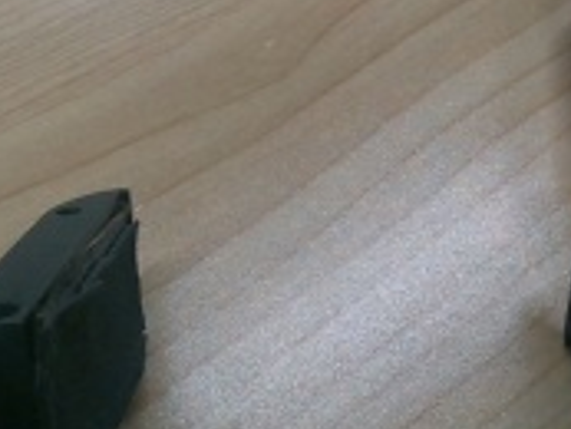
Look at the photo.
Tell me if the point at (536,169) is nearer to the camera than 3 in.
No
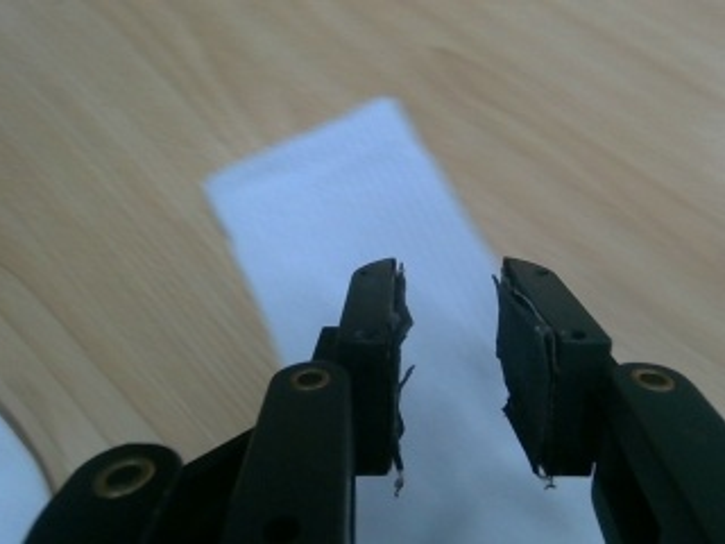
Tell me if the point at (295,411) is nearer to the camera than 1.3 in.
No
